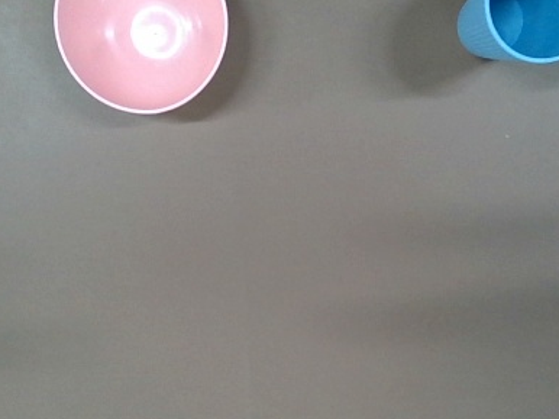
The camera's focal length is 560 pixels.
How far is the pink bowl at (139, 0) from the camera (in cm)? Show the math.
Real size ≈ 13.4 cm
Opposite edges: (54, 21), (226, 21)
Size in the image = 226 - 54 = 172 px
Distance from the camera = focal length × real size / size in the image = 560 × 13.4 / 172 = 43.6 cm
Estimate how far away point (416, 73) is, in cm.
48.1
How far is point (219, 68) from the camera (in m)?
0.486
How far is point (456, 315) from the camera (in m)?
0.527
